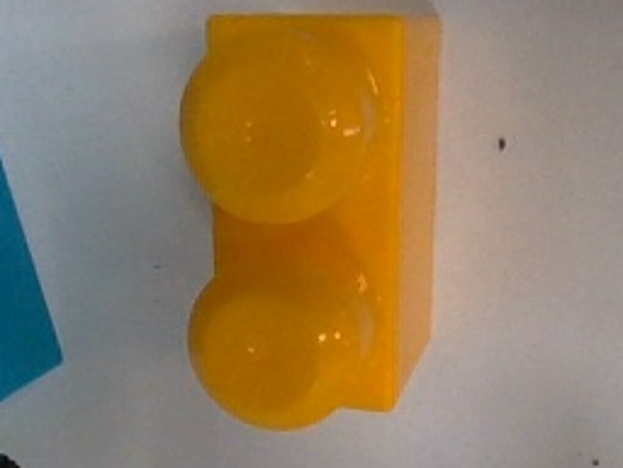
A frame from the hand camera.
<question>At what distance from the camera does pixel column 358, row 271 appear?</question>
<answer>Approx. 14.6 cm</answer>
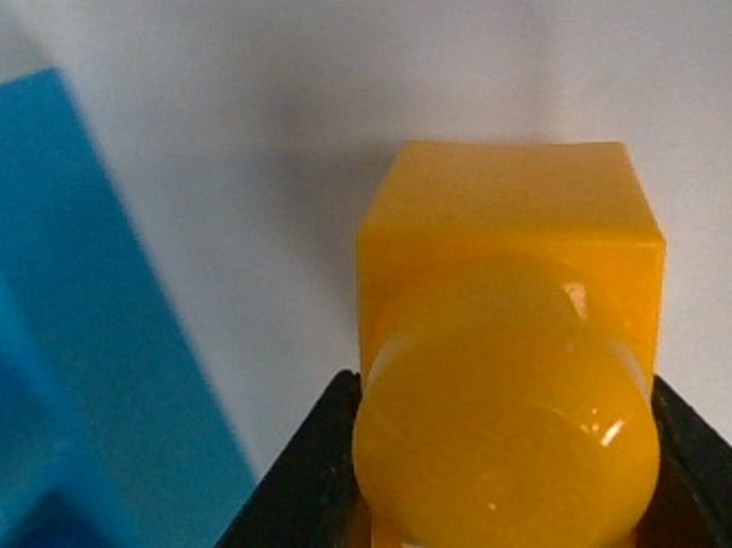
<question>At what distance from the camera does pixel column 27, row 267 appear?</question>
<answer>Approx. 14.0 cm</answer>
